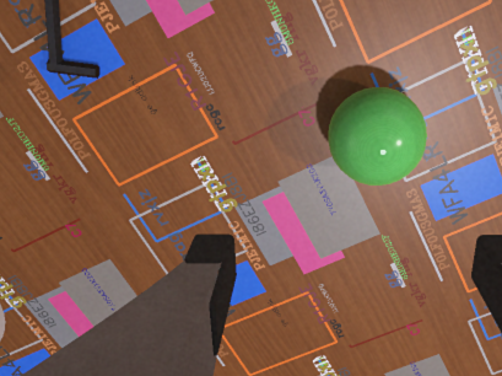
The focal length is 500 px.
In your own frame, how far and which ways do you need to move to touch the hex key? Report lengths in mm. left 157, up 24, forward 214
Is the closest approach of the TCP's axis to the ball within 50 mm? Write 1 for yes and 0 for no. 1
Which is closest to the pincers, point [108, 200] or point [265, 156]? point [265, 156]
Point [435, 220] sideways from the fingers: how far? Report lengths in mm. right 78
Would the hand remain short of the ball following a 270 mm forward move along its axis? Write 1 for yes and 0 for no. 0
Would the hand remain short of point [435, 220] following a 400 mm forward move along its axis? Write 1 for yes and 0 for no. 0
